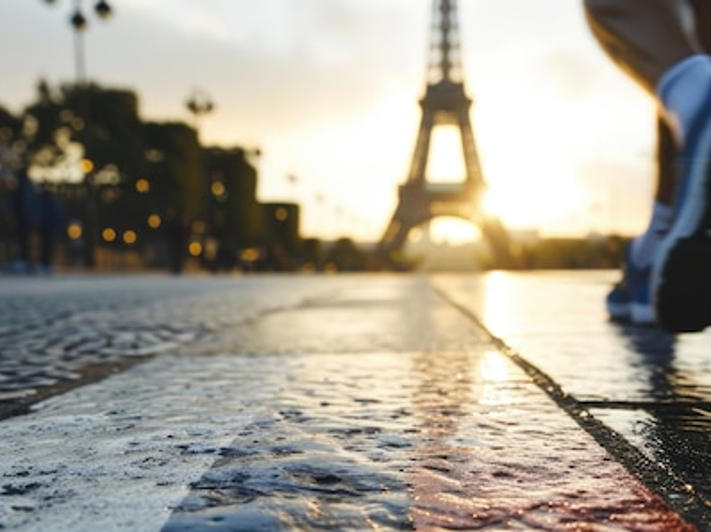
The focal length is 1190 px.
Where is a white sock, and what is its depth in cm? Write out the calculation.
Position in the image: (686, 91)
Endpoints: (677, 145), (701, 54)
Apparent span = √((701 − 677)² + (145 − 54)²) = 94 px
True span ≈ 10.8 cm
Distance from the camera = focal length × true span / apparent span = 1190 × 10.8 / 94 = 136.7 cm
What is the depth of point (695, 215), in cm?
129.2
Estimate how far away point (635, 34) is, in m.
1.511
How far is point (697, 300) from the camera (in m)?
1.289
